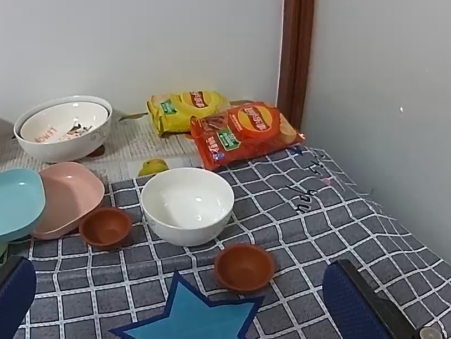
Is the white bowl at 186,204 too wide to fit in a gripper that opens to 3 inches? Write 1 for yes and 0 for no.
1
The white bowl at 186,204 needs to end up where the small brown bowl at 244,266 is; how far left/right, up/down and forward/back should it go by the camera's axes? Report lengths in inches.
right 2.7 inches / down 2.6 inches / back 3.6 inches
